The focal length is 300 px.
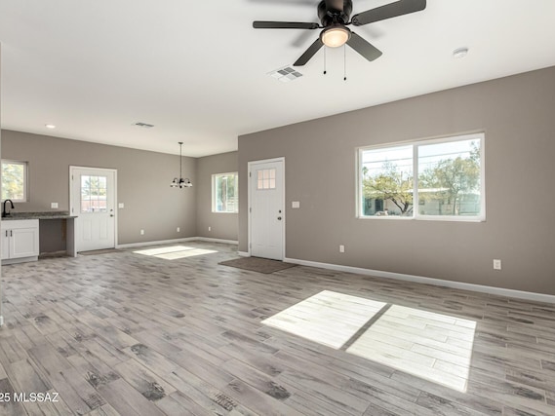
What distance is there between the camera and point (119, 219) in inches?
327

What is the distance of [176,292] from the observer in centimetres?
407

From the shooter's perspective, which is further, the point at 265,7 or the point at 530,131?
the point at 530,131

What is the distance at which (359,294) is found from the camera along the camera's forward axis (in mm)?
3862

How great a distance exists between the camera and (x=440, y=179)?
4.30 metres

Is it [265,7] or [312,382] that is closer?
[312,382]

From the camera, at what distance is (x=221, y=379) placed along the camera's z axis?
6.66ft

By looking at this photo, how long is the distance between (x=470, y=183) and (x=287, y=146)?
10.9 feet

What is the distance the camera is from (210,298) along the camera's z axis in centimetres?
380

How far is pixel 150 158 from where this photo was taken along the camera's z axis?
8.94 meters

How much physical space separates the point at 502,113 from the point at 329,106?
2408 millimetres

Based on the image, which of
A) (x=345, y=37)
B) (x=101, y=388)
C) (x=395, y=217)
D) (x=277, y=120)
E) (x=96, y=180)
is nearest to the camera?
(x=101, y=388)

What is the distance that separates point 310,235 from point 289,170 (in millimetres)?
1367

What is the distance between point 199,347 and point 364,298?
210cm

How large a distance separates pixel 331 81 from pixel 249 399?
3676 millimetres

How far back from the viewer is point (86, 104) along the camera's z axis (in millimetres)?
4905

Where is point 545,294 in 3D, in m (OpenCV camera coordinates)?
(3.20, 1.03, 3.48)

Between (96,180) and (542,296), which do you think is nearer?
(542,296)

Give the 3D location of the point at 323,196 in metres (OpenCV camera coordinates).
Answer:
(0.85, -0.22, 5.51)

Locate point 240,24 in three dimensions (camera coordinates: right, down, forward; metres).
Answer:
(-0.33, -1.67, 2.75)

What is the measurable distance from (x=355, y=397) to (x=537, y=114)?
388 cm

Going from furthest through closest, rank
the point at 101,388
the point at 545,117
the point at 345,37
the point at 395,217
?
the point at 395,217, the point at 545,117, the point at 345,37, the point at 101,388

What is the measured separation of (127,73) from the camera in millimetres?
3758
